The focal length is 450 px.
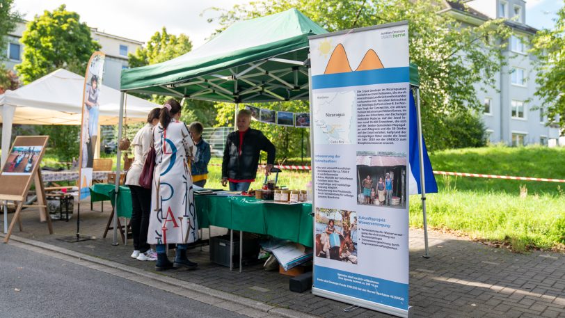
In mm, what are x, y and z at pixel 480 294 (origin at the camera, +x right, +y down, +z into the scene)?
(2034, 1394, 4641)

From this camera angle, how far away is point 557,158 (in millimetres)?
19312

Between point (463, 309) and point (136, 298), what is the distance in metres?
3.16

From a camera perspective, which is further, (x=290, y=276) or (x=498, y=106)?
(x=498, y=106)

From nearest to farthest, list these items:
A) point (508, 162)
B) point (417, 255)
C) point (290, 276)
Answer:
point (290, 276)
point (417, 255)
point (508, 162)

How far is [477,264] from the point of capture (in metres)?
5.91

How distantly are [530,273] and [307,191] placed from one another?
2.98m

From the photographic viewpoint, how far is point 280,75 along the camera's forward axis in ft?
23.8

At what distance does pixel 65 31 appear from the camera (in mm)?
37719

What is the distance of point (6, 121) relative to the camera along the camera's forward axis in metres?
9.04

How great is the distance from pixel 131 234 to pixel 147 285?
91.4 inches

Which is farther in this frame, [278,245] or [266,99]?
[266,99]

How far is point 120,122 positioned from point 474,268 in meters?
5.23

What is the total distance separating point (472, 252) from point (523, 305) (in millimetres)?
2362

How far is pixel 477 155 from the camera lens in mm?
21297

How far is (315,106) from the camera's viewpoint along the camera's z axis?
14.6 feet

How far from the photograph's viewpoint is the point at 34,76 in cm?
3591

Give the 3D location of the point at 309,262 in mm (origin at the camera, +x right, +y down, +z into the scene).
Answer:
(312, 1209, 5266)

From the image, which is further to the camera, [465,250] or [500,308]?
[465,250]

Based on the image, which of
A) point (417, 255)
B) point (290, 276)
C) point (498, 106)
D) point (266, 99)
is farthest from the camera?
point (498, 106)

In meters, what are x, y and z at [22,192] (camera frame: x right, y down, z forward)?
(-4.23, 0.54, 7.35)

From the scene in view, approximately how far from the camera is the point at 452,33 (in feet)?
53.5

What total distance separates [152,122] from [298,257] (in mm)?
2564
